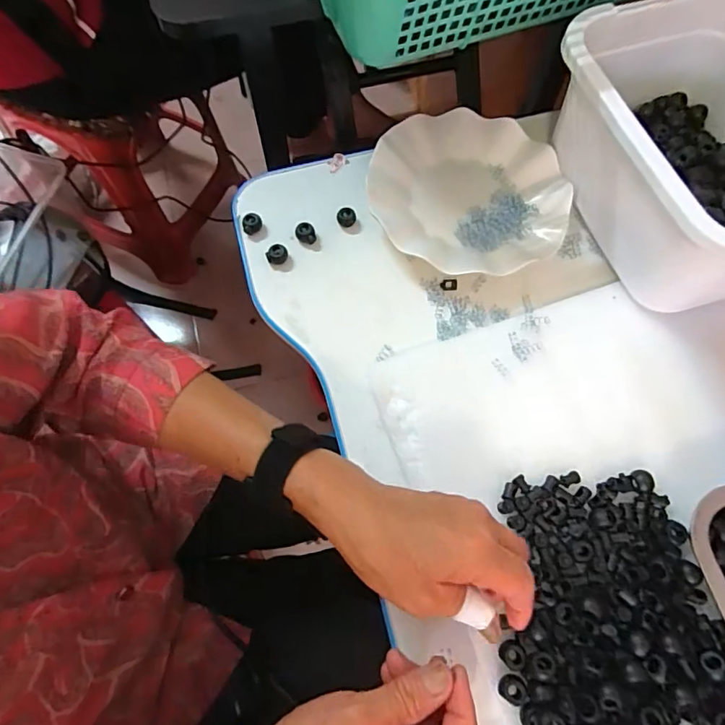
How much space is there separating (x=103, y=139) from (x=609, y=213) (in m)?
0.787

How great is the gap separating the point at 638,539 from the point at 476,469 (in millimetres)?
124

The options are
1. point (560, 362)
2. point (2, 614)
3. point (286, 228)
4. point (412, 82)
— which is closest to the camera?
point (2, 614)

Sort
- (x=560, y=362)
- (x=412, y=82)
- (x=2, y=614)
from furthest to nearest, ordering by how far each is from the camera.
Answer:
(x=412, y=82), (x=560, y=362), (x=2, y=614)

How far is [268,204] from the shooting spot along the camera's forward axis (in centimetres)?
48.1

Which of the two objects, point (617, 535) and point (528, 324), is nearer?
point (617, 535)

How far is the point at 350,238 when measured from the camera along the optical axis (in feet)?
1.536

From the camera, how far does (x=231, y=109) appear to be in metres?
1.445

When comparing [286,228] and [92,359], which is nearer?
[92,359]

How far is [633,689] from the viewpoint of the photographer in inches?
12.48

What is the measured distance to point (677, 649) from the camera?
0.327m

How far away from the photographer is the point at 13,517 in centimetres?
31.3

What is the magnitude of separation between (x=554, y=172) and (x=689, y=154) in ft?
0.390

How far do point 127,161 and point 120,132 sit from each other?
0.066m

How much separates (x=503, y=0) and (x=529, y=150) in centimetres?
14.1

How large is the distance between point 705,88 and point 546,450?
38.7cm

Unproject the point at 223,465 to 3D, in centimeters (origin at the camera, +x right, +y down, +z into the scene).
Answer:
(-8.8, 6.5, 31.5)

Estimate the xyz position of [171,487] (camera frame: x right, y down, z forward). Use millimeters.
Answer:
(-186, 122, 485)

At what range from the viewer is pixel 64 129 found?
802mm

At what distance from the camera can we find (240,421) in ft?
1.043

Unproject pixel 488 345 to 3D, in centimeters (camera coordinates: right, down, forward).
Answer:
(10.6, -1.4, 41.7)

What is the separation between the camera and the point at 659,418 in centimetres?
40.5

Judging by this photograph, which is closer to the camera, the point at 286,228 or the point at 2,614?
the point at 2,614
